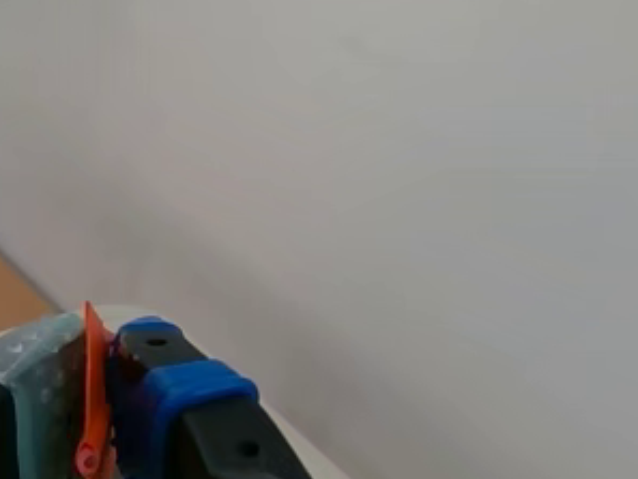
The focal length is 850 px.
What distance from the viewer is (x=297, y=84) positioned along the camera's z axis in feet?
2.34

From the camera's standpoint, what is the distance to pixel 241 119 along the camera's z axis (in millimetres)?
754

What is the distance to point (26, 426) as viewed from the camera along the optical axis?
9.9 cm

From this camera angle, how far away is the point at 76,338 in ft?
0.38

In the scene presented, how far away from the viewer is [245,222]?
2.534 feet

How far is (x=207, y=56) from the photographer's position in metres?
0.77

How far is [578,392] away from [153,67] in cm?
47.4

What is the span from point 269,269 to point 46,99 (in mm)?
344

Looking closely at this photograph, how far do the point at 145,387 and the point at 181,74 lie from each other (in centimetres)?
71.1

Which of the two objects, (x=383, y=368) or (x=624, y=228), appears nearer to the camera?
(x=624, y=228)

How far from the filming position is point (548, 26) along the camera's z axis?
590 millimetres

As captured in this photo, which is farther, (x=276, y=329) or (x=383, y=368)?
(x=276, y=329)

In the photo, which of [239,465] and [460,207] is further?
[460,207]

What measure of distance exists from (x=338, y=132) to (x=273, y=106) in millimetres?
67

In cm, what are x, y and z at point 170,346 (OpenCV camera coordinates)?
(-2.1, 1.5, 11.4)

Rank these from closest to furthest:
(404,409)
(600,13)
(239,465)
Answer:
(239,465) < (600,13) < (404,409)

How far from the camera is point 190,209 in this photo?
81.1 cm

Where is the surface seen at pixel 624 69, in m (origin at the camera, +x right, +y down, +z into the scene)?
(0.186, -0.103, 0.568)

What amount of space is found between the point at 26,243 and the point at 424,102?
21.90 inches

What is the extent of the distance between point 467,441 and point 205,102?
373 millimetres

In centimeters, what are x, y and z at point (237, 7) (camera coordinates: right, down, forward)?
(-7.1, -19.6, 73.5)

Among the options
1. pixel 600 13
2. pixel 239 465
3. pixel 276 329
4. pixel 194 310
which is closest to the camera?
pixel 239 465

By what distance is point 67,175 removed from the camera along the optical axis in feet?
3.01
